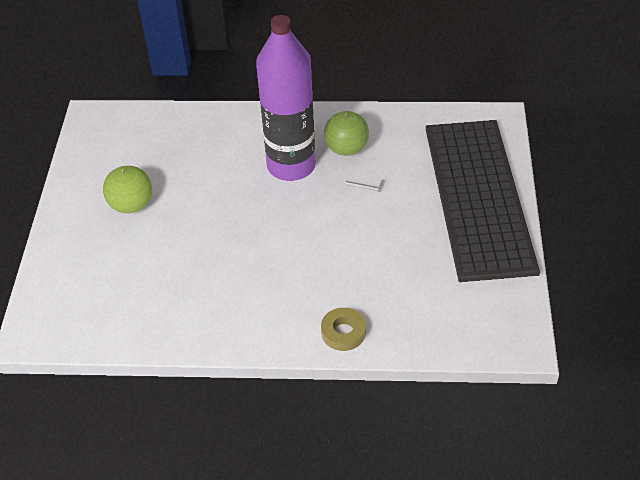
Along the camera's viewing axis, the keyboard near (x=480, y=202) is 1.72 m out.
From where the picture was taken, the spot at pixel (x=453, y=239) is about 1.67 m away.
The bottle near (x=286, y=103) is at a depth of 1.65 m.
